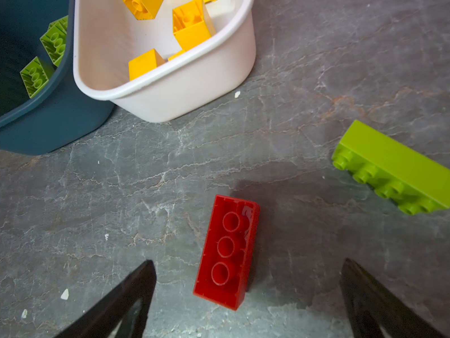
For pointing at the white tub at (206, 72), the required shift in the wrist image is up.
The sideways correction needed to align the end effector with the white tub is three centimetres left.
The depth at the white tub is fifteen centimetres.
